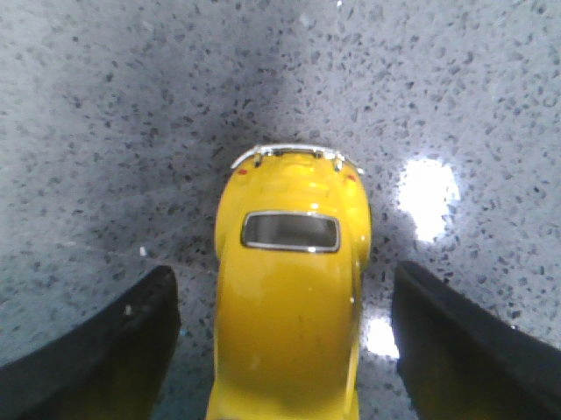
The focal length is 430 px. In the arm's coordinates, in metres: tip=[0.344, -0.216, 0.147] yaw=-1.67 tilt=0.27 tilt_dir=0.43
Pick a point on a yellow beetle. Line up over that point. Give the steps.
Yellow beetle: pixel (293, 231)
Going straight down, the gripper lands at: (279, 315)
Error right in the image ≈ 0.003 m
Error up in the image ≈ 0.022 m
Image right, in the arm's axes = (cos(yaw), sin(yaw)) = (cos(-1.67), sin(-1.67)) = (-0.099, -0.995)
Image up, in the arm's axes = (-sin(yaw), cos(yaw)) = (0.995, -0.099)
Move = error right · image right + error up · image up = 0.003 · (-0.099, -0.995) + 0.022 · (0.995, -0.099) = (0.022, -0.005) m
Goal = tip + move = (0.344, -0.216) + (0.022, -0.005) = (0.366, -0.221) m
Length of the move = √(0.022² + (-0.005)²) = 0.023 m
Already lined up (within 0.02 m)? 0.023 ≥ 0.02, so no
